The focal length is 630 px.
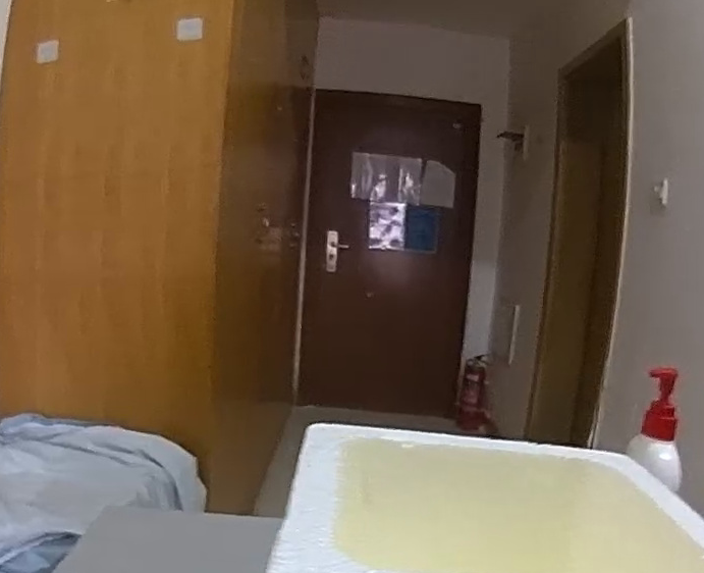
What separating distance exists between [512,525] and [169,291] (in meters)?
1.24

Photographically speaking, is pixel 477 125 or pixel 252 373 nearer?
pixel 252 373

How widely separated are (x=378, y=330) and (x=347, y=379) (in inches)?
14.75

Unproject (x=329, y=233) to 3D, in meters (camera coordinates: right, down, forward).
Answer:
(-0.137, -0.337, 3.998)

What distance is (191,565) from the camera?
459 millimetres

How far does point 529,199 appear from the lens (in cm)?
335.4

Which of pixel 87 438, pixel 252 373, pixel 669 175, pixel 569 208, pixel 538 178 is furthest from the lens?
pixel 538 178

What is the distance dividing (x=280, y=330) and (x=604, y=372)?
1.48 meters

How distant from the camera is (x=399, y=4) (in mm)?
3621

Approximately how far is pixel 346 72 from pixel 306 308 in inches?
62.33

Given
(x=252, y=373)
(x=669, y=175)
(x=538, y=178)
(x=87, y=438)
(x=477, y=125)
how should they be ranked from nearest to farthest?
(x=87, y=438)
(x=669, y=175)
(x=252, y=373)
(x=538, y=178)
(x=477, y=125)

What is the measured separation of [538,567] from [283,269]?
2682mm

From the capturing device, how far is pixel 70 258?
1.43m

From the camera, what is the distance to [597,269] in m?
2.56

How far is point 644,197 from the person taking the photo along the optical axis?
2.00m

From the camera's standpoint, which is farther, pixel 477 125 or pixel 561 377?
pixel 477 125

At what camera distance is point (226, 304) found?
5.211 feet

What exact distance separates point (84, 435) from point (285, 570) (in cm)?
136.6

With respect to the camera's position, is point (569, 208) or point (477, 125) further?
point (477, 125)

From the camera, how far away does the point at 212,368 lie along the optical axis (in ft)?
4.77

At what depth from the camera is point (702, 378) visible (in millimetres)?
1514

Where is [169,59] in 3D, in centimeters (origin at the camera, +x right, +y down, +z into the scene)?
(-41.1, -56.9, 140.3)

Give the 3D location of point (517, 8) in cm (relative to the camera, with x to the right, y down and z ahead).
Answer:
(96.1, -170.3, 338.8)
